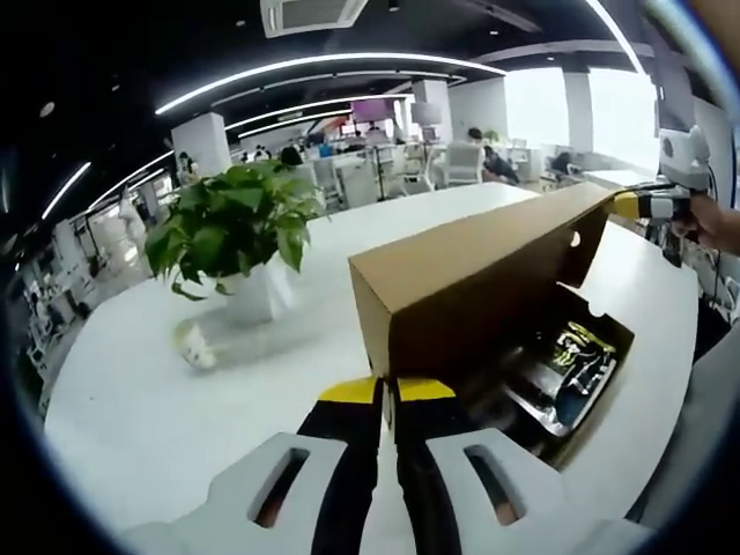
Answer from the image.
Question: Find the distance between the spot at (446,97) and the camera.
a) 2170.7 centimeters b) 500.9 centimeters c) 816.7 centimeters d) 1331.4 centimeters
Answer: b) 500.9 centimeters

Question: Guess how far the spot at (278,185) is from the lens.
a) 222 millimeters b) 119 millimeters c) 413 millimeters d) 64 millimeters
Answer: c) 413 millimeters

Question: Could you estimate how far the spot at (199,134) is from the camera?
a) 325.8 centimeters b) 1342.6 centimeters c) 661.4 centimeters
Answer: a) 325.8 centimeters

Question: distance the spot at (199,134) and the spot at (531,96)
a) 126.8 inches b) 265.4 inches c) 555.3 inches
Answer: b) 265.4 inches

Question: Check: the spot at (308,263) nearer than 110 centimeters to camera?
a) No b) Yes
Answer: b) Yes

